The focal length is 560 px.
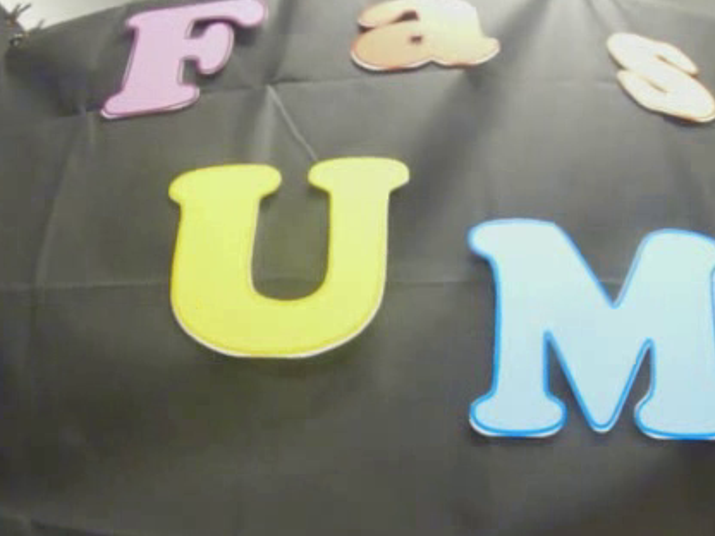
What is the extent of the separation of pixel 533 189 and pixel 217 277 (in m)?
0.490

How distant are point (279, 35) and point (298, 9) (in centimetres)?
10.3

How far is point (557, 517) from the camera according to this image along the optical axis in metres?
0.610

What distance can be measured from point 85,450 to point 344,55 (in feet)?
2.933

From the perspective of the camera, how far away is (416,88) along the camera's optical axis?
0.919 m

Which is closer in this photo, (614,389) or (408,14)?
(614,389)

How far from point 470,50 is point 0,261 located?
953mm

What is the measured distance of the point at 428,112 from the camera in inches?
35.20

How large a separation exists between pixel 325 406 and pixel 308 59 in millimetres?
729

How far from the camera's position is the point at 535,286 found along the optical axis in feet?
2.390

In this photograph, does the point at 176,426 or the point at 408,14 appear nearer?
the point at 176,426

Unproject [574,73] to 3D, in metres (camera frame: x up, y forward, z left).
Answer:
(0.424, 0.887, -0.385)

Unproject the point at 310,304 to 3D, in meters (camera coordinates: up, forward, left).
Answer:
(-0.057, 0.754, 0.065)

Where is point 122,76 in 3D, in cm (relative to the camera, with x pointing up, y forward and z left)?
(48.9, 102.4, 45.9)

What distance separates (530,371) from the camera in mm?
681

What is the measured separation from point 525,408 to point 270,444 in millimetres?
339

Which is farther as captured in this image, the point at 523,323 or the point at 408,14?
the point at 408,14

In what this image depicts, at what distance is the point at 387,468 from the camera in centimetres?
65.4

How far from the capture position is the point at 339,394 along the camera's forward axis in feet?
2.284

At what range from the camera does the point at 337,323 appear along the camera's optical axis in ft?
2.425

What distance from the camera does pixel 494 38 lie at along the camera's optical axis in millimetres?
960
